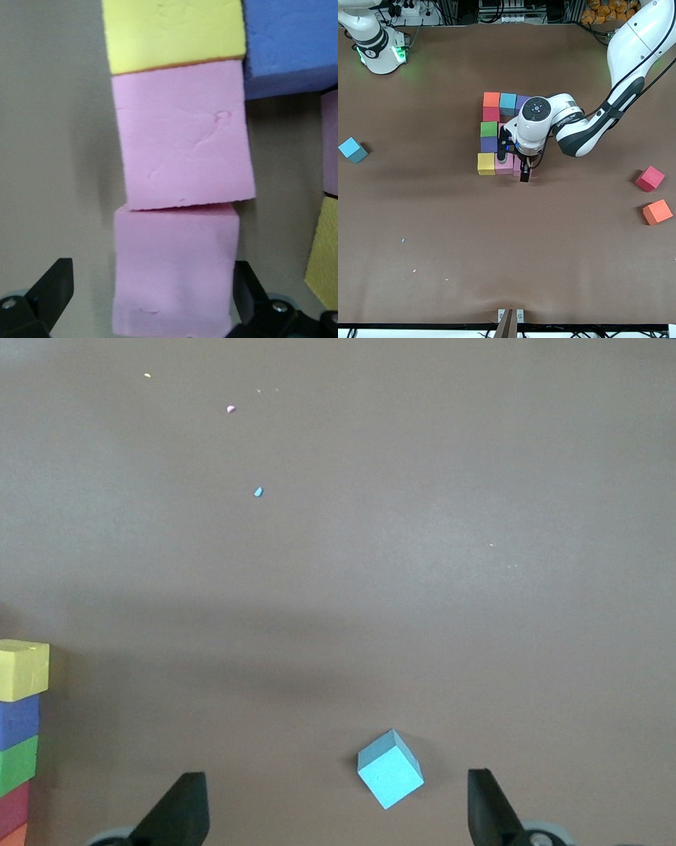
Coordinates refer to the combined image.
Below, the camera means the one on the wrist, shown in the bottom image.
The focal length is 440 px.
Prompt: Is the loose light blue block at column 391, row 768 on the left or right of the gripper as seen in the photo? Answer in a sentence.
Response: To center on the loose light blue block at column 391, row 768, the arm must translate right.

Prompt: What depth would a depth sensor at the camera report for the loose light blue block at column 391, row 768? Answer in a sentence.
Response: The photo places the loose light blue block at column 391, row 768 at a depth of 528 millimeters.

